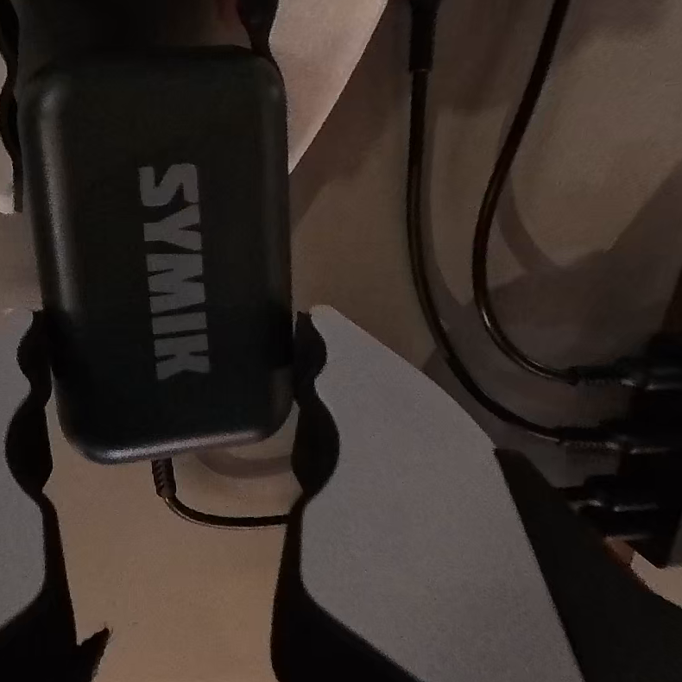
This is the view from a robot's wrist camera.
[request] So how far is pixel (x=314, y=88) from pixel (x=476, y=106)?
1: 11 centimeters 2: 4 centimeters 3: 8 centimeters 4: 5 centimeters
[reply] 3
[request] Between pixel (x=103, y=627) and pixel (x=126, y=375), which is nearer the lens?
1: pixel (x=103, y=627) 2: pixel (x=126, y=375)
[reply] 2
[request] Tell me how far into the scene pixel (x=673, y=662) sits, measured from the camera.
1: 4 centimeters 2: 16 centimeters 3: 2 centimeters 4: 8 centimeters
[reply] 4
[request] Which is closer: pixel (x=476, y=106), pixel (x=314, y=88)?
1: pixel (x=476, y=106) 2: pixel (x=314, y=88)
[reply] 2
